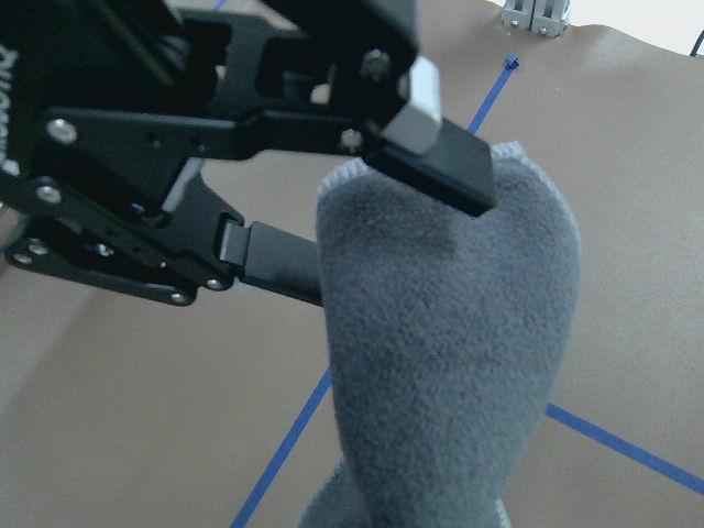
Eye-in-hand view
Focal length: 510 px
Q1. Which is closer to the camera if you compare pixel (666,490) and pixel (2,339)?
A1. Pixel (666,490)

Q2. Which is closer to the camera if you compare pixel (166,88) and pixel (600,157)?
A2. Pixel (166,88)

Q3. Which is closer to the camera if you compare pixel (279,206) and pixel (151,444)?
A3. Pixel (151,444)

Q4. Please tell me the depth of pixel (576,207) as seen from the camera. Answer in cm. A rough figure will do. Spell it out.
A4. Forty-seven centimetres

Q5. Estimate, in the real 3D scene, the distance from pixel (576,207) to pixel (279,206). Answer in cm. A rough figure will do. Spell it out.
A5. Twenty-nine centimetres

